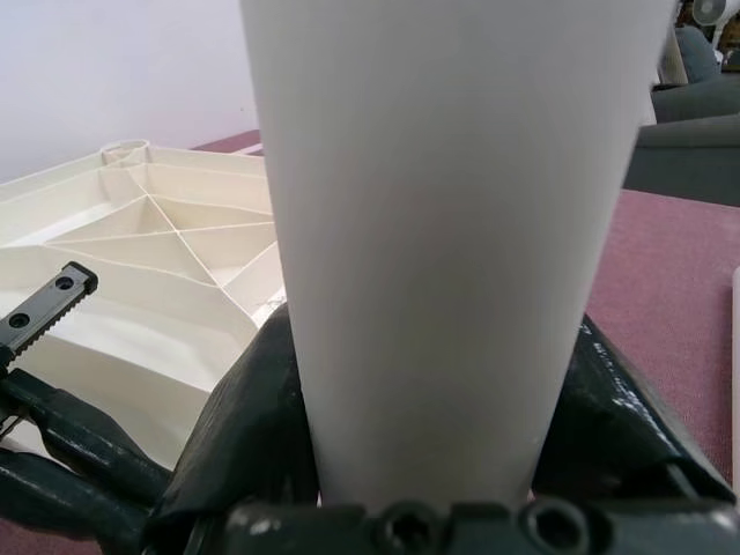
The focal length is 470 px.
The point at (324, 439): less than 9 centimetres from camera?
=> Yes.
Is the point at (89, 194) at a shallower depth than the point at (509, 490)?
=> No.
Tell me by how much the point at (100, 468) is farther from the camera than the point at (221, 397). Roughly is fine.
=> Close to 9 centimetres.
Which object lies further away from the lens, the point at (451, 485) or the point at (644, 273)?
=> That would be the point at (644, 273).
